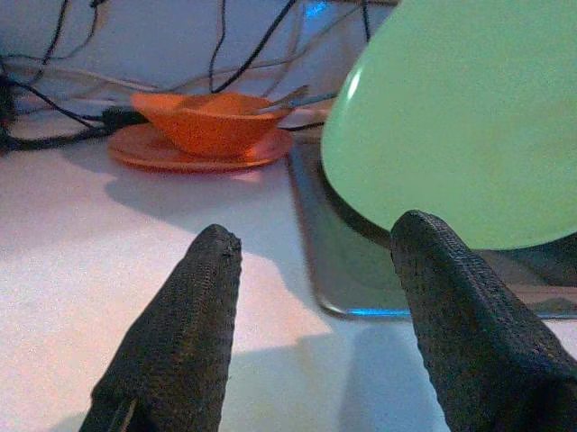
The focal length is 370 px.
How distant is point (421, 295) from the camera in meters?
0.085

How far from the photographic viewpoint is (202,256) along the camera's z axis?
0.084m

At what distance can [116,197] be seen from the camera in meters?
0.325

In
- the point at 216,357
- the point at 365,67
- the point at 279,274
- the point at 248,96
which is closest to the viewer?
the point at 216,357

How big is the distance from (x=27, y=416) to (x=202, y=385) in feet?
0.379

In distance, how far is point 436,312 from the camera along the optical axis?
0.076 metres

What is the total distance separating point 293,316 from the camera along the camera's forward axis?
0.193 m

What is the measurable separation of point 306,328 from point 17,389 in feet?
0.402

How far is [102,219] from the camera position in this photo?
0.284m

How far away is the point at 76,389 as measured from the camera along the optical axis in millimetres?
146

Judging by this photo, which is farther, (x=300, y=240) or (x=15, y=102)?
(x=15, y=102)

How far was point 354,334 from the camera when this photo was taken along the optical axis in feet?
0.597

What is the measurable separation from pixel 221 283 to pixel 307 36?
0.545 meters

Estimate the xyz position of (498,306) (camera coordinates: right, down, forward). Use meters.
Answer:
(0.036, 0.016, 0.064)

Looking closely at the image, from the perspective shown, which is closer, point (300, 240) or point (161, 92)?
point (300, 240)

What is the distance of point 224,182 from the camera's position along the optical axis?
1.233 ft

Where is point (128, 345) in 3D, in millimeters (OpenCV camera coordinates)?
(-28, 22, 63)

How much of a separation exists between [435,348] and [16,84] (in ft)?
2.214

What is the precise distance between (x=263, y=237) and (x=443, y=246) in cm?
19.9

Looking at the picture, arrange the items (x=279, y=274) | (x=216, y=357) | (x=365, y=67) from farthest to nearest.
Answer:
(x=365, y=67)
(x=279, y=274)
(x=216, y=357)

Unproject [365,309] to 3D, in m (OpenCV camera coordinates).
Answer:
(0.040, 0.050, 0.199)

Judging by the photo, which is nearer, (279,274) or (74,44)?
(279,274)
